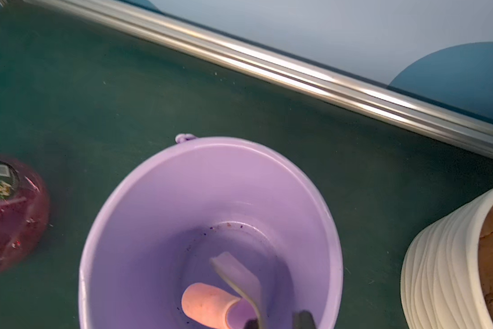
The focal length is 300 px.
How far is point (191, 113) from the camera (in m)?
0.518
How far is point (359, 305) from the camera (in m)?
0.401
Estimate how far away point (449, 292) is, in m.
0.280
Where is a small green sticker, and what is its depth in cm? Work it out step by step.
Location: (4, 180)
Edges: (2, 162), (4, 199)
Apparent size = √((4 − 2)² + (199 − 162)²) = 37 px
Actual size ≈ 4.1 cm
Distance = focal length × actual size ÷ apparent size = 300 × 4.1 ÷ 37 = 33.2 cm
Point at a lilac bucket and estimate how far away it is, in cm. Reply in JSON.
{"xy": [219, 195], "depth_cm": 36.2}
